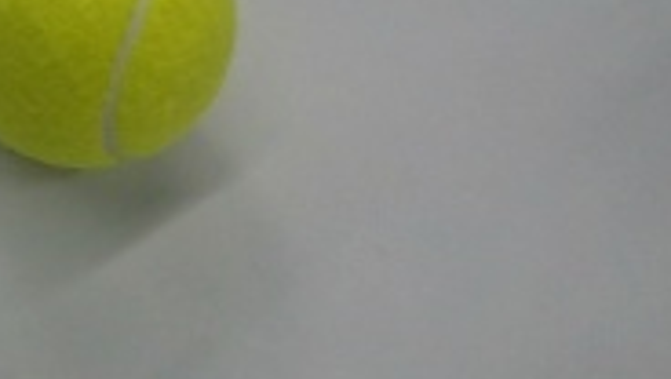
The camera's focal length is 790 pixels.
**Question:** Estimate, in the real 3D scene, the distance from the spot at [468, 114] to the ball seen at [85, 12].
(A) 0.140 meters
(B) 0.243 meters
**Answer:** A

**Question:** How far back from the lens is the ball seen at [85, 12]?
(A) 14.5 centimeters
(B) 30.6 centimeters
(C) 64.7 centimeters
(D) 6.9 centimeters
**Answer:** A

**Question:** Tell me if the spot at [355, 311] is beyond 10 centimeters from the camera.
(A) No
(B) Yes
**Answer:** B

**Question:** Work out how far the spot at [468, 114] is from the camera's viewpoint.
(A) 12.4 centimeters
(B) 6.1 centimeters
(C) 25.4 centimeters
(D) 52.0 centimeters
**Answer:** C

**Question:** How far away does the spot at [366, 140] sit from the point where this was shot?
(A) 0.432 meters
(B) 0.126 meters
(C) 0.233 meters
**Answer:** C

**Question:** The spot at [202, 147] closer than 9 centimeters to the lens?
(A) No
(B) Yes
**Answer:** A

